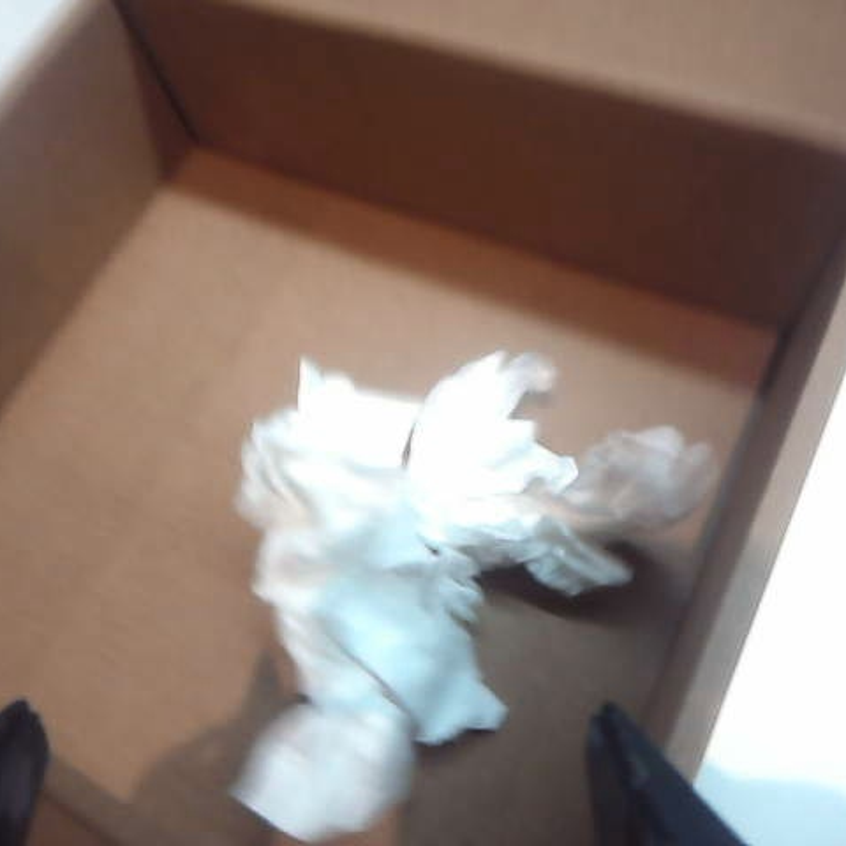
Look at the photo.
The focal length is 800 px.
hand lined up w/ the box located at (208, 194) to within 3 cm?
No
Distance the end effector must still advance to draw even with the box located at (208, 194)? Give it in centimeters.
19.9 cm
